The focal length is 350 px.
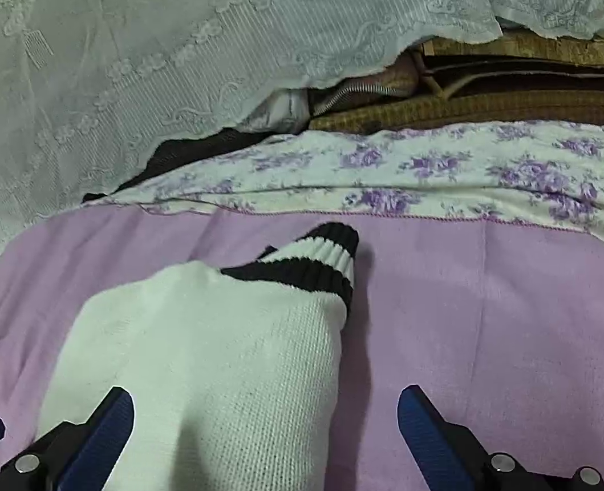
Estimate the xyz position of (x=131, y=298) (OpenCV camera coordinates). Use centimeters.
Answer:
(-11.8, 3.5, 22.1)

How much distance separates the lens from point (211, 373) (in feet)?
0.478

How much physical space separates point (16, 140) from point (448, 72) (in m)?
0.819

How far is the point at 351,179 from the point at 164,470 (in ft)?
0.896

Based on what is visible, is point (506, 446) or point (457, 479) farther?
point (506, 446)

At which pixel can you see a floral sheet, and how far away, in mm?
(465, 174), 266 mm

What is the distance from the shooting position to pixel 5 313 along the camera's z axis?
1.150 feet

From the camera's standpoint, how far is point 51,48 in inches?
17.64

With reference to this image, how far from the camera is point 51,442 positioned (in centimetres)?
6.4

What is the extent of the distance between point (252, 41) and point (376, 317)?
43.4 centimetres

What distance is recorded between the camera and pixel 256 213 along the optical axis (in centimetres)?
33.4

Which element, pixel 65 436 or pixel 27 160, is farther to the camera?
pixel 27 160

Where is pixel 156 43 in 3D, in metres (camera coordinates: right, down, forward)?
(-0.221, -0.336, 0.465)

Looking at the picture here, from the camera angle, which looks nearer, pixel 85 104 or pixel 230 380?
pixel 230 380

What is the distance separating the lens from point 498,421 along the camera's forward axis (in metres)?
0.133

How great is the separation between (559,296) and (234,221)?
0.280 meters

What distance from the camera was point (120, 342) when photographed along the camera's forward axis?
0.620 ft

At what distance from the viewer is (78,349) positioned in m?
0.192
